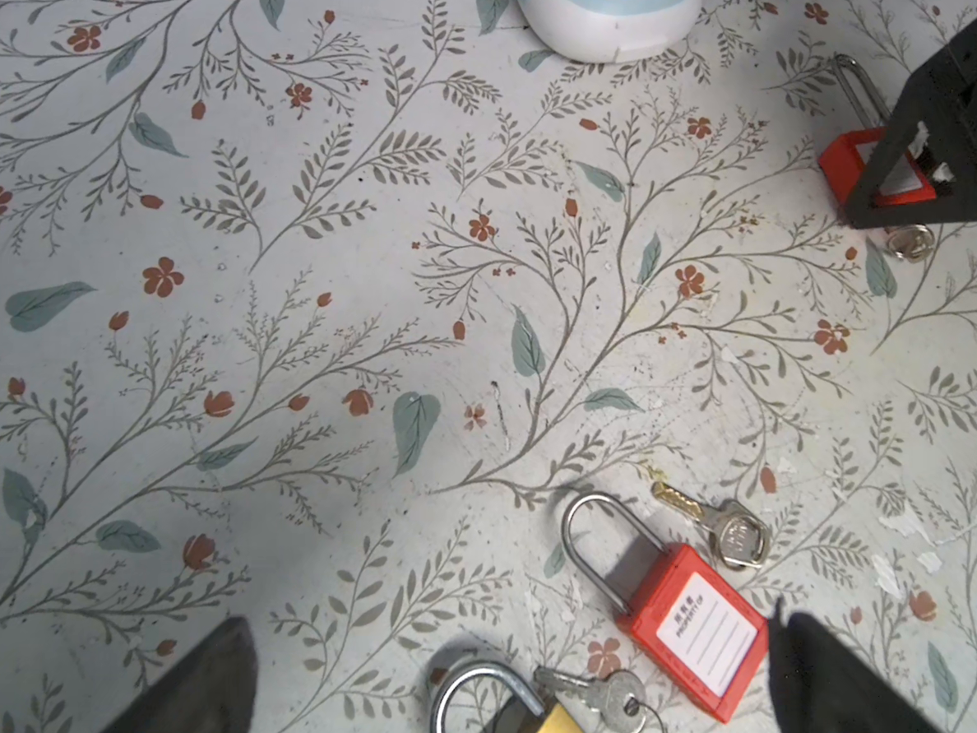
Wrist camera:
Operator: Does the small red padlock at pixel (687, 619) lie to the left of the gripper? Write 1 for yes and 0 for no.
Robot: 0
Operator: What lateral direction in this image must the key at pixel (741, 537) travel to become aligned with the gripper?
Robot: left
